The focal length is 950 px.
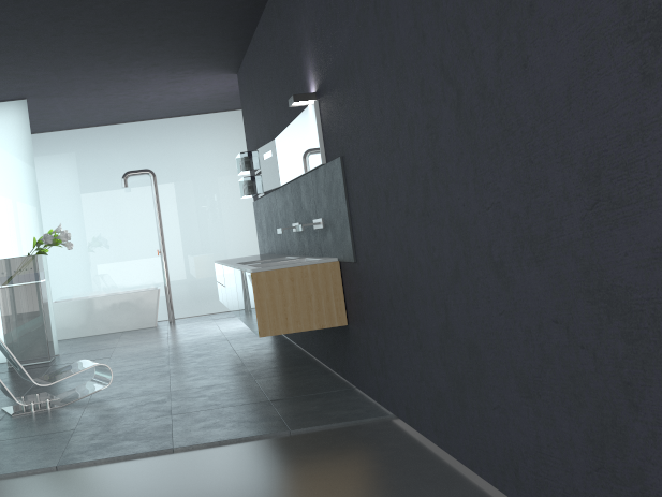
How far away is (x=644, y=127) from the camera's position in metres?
2.81

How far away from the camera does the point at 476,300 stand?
4.52m

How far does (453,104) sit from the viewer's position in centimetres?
446

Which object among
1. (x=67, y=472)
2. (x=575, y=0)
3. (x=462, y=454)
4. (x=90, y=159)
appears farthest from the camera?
(x=90, y=159)

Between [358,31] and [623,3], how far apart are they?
135 inches

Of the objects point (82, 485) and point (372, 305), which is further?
point (372, 305)

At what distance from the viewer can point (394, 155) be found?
565cm

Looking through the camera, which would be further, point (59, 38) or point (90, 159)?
point (90, 159)

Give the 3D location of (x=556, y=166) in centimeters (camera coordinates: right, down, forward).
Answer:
(80, -29, 344)

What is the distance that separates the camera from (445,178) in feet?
15.5

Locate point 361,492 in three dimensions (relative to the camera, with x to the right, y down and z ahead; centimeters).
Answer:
(15, 124, 492)

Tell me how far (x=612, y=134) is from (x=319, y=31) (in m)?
4.70

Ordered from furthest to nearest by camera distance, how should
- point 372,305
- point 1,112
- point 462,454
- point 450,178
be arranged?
point 1,112 > point 372,305 > point 462,454 > point 450,178

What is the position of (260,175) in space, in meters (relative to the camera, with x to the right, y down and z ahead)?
(-0.94, -0.97, 12.55)

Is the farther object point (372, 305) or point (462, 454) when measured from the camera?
point (372, 305)

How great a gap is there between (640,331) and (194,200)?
15.2m

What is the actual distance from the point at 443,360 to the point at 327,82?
115 inches

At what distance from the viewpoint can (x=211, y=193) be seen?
17860mm

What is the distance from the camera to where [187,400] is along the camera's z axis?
8277 mm

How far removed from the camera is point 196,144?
17807 millimetres

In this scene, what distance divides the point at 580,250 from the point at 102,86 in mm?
11231

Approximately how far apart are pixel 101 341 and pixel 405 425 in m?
9.56

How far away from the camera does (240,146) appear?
1796 cm
